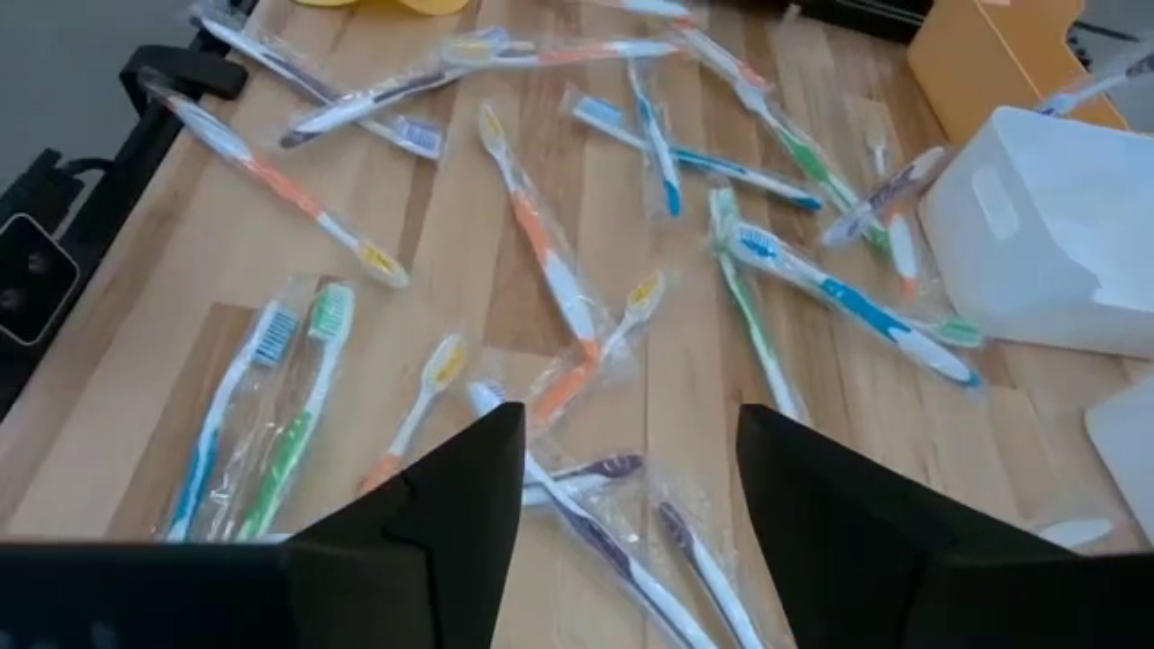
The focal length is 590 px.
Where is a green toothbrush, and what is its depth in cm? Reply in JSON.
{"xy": [330, 323], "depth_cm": 27.6}
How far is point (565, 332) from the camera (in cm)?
31.5
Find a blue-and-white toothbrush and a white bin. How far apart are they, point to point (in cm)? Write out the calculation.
Blue-and-white toothbrush: pixel (760, 249), depth ≈ 34.2 cm
White bin: pixel (996, 235), depth ≈ 36.2 cm
Gap across the image ≈ 15.5 cm
Depth gap = 36.2 - 34.2 = 2.0 cm
Total distance = √(gap across the image² + depth gap²) = √(15.5² + 2.0²) = 15.6 cm
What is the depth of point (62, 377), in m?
0.247
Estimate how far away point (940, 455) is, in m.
0.331
